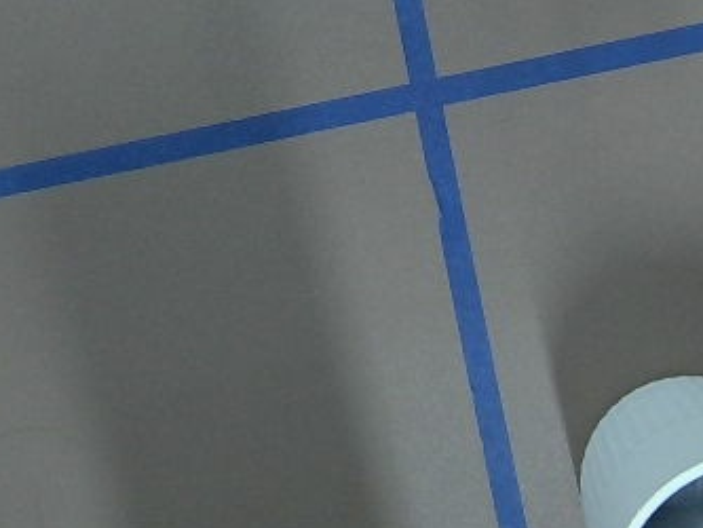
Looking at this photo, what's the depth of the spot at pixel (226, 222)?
14.2 inches.
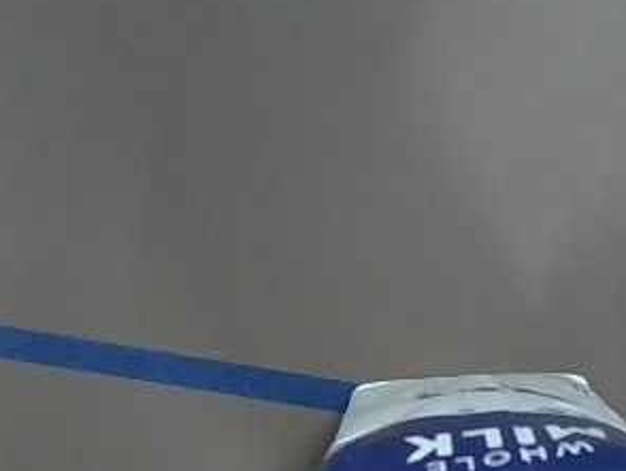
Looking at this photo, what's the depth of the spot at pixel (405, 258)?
12.3 inches.
